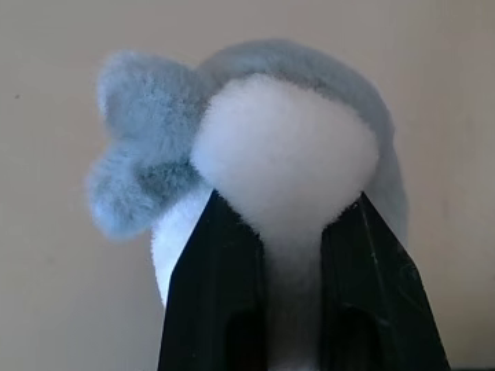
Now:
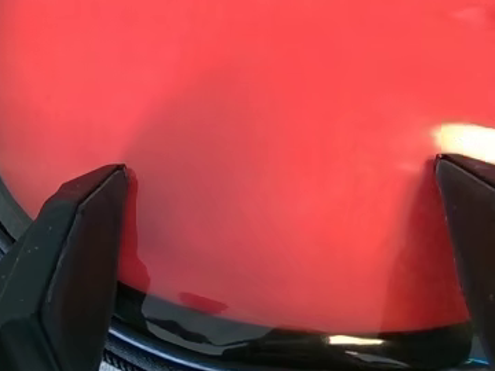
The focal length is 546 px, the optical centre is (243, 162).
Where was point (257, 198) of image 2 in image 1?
out of view
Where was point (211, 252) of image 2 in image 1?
out of view
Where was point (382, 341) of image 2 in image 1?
out of view
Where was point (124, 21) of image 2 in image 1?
out of view
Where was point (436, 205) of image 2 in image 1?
out of view
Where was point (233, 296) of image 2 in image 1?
out of view
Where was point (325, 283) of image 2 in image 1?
out of view
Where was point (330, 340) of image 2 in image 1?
out of view
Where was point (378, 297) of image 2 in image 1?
out of view
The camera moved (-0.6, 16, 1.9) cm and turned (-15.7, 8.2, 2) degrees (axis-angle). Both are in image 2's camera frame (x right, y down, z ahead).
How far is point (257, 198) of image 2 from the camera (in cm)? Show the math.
In image 1: out of view, so can't triangulate
Depth by eye ≈ 12.5 cm
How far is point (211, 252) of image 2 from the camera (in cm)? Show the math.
In image 1: out of view, so can't triangulate
Depth by eye ≈ 12.1 cm
